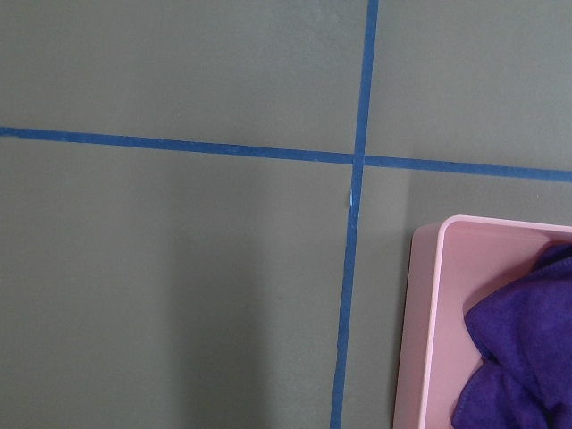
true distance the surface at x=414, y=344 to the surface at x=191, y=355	20.9 cm
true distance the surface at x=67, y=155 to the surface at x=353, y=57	29.4 cm
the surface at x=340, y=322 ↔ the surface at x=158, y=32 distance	33.2 cm
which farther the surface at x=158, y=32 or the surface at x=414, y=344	the surface at x=158, y=32
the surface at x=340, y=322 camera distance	39.6 cm
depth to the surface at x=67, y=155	40.6 cm
